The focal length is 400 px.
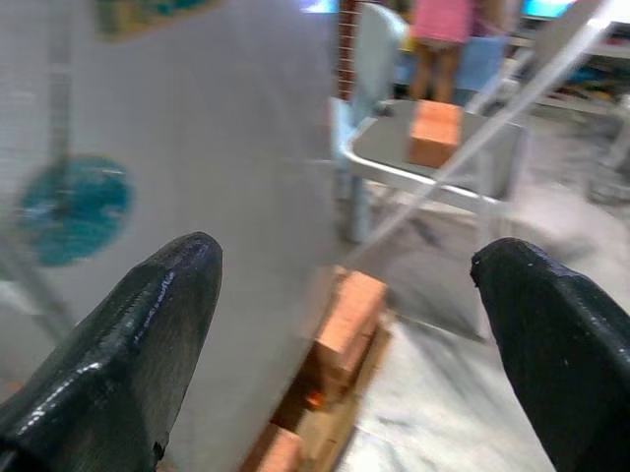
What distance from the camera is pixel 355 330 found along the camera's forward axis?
81.8 centimetres

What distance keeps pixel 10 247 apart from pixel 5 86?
0.295ft

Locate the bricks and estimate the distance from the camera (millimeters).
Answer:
(348,314), 834 millimeters

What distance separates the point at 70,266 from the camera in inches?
10.39

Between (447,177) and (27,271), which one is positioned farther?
(447,177)

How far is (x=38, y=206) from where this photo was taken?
235 mm

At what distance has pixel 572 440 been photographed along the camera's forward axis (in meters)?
0.068

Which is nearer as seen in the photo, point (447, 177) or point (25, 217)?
point (25, 217)

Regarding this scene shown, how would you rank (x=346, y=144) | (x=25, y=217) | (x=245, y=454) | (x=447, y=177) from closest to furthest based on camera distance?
(x=25, y=217) < (x=245, y=454) < (x=447, y=177) < (x=346, y=144)

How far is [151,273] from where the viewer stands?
0.235 ft

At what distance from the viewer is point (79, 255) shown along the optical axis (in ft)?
0.876

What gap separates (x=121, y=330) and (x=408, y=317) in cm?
104.9

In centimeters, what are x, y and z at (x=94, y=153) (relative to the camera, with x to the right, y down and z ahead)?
(-14.4, -5.2, 25.7)

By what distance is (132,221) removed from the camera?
0.979 feet

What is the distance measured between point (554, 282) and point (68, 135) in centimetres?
26.4

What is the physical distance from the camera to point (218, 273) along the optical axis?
0.099m

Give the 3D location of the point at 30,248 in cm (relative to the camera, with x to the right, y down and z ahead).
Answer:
(-17.2, 0.8, 23.8)

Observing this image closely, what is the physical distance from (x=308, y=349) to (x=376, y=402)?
0.816 feet
